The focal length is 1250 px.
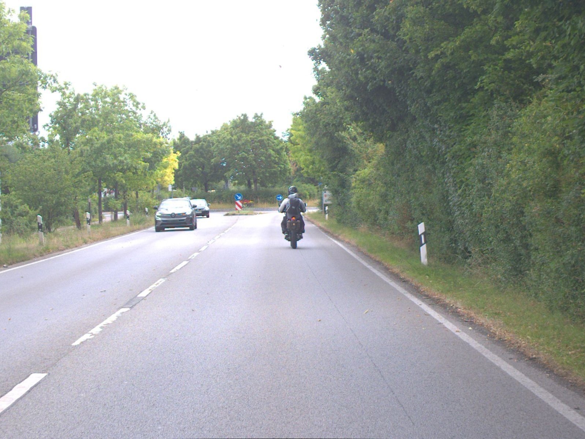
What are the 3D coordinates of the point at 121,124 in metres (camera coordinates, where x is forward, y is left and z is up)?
(66.65, 9.10, 5.03)

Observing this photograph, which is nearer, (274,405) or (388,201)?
(274,405)

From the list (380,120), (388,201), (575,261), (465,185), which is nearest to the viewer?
(575,261)

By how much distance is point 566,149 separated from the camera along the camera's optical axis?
1434 centimetres

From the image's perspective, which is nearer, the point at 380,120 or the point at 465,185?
the point at 465,185

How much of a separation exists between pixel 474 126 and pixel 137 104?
155 feet

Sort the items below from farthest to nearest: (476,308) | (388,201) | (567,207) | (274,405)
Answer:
(388,201) > (476,308) > (567,207) > (274,405)

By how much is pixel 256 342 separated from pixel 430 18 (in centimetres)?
878

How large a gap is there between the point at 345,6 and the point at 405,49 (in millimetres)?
9146

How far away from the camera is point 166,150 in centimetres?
7537

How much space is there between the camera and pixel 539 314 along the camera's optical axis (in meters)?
15.5

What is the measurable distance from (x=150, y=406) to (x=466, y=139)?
14250 millimetres

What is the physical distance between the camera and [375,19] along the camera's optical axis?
24.6 metres

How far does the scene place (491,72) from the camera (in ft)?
64.9

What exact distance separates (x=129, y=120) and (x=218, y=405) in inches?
2308

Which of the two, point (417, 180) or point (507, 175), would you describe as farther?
point (417, 180)

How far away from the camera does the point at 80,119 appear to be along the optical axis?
56.4 meters

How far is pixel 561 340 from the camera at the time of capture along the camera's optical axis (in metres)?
12.7

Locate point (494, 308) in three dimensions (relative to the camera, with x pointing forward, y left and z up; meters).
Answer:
(16.13, -2.60, -1.13)

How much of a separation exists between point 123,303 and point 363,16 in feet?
33.3

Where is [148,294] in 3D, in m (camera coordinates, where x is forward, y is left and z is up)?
(18.34, 2.11, -1.10)

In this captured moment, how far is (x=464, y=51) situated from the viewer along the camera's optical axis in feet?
64.9

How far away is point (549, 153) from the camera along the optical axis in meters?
14.4
